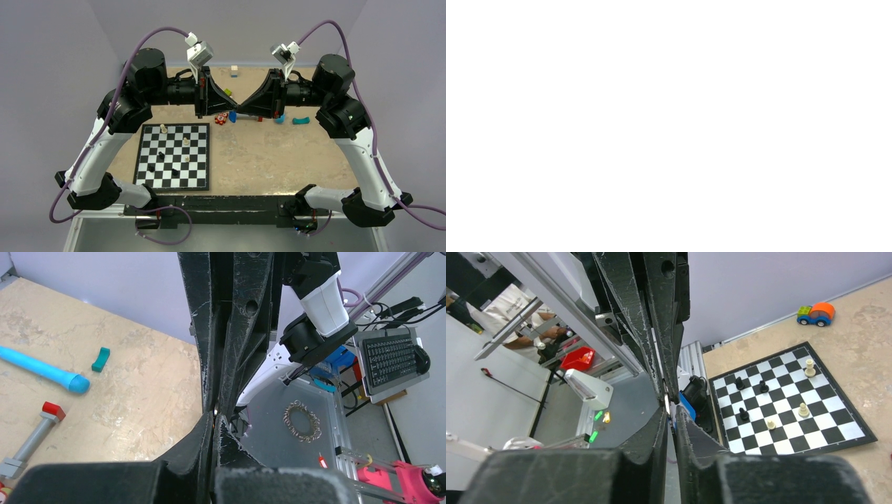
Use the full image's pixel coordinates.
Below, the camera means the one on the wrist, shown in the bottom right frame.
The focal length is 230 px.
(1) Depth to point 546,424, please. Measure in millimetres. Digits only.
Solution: 2496
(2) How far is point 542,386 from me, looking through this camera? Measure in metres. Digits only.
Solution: 2.897
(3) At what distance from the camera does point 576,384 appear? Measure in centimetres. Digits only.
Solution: 87.1
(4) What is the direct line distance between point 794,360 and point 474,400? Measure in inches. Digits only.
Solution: 105.2
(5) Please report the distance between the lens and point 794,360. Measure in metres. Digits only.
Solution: 0.653
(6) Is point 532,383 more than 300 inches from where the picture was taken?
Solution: no
